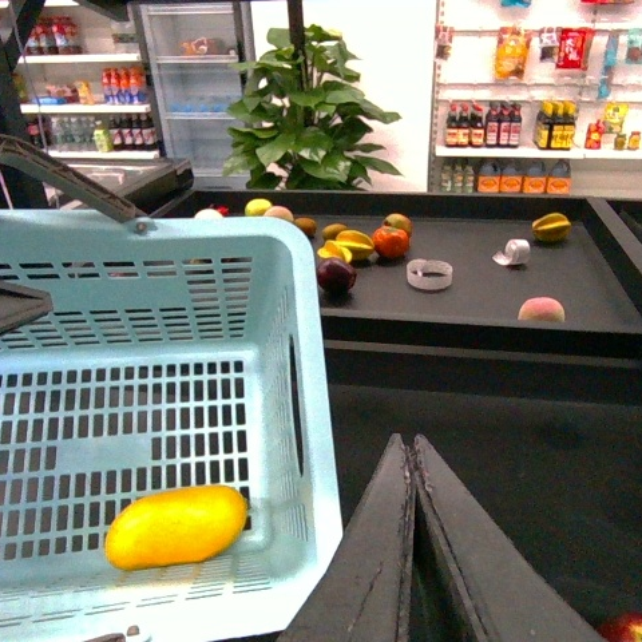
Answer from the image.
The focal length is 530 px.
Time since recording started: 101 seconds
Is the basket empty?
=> No, it isn't.
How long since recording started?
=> It has been 101 seconds since recording started.
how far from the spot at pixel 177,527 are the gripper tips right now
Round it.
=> 41 cm
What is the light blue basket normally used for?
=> Carrying shopping items
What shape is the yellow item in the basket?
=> It is a rounded, elongated oval.
